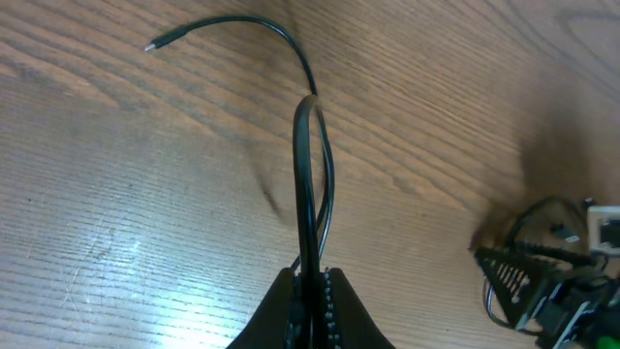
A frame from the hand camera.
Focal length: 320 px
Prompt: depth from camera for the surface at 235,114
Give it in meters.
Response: The distance between the lens and the surface at 235,114 is 0.255 m.

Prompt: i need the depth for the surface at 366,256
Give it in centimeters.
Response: The camera is separated from the surface at 366,256 by 30.8 cm.

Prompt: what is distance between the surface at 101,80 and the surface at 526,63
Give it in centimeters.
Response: A string stretched from the surface at 101,80 to the surface at 526,63 would measure 41.5 cm.

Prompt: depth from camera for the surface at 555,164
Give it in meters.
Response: The distance from the camera to the surface at 555,164 is 0.380 m.

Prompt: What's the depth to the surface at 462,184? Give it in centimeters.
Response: The surface at 462,184 appears at a camera distance of 33.7 cm.

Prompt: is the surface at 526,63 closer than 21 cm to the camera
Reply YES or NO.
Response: NO

